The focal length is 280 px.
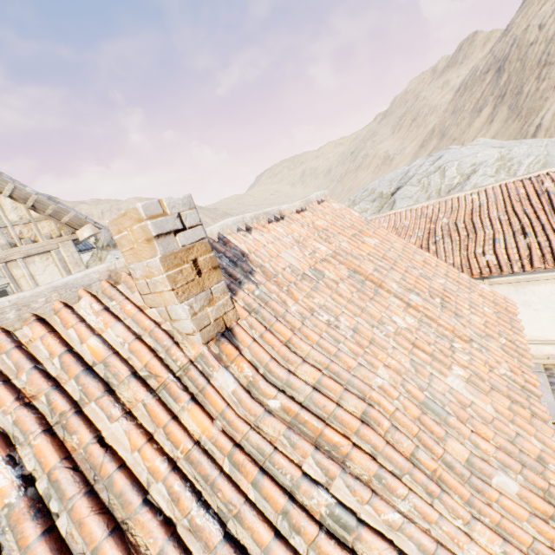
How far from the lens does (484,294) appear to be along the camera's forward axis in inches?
196

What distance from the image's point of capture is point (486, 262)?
6.73 metres

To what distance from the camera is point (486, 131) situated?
40.5 metres

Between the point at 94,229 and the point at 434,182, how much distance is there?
1938cm

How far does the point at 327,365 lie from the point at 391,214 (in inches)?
377

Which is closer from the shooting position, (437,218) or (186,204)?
(186,204)

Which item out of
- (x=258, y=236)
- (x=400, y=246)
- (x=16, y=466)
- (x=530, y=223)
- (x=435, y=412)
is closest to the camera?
(x=16, y=466)

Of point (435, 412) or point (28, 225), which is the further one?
point (28, 225)

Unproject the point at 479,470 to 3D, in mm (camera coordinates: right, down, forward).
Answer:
(1649, 1571, 2260)

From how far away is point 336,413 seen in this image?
2.20 m

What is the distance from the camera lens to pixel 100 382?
5.93ft

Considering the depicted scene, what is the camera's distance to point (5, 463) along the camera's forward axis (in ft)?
4.50

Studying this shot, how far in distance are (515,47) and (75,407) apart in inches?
2661

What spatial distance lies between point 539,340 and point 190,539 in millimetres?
9278

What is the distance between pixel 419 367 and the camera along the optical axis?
9.71 feet

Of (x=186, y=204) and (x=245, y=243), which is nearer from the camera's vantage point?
(x=186, y=204)

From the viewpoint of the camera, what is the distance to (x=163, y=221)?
2.13 m

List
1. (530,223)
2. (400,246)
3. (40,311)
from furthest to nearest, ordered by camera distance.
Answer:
(530,223) → (400,246) → (40,311)

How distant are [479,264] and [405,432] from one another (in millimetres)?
6088

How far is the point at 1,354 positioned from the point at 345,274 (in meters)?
3.58

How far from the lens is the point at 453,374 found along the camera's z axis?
301 cm

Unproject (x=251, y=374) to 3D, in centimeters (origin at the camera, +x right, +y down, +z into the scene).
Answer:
(-20, 77, 221)

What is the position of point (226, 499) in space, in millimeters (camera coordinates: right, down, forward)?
(-290, 1265, 1585)
